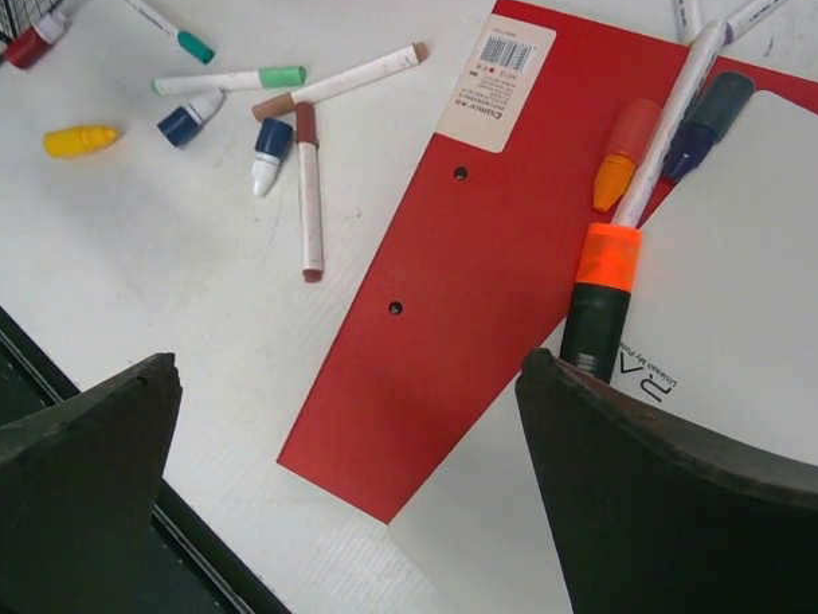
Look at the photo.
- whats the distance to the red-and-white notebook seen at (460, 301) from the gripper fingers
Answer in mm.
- about 183mm
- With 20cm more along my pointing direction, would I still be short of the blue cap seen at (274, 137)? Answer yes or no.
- yes
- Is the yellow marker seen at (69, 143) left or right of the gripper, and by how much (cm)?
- 21.4cm to the left
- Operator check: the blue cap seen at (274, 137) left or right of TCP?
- left
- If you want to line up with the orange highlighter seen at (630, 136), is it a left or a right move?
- right
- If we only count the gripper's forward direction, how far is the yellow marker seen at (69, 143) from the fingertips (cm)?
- about 28.6cm
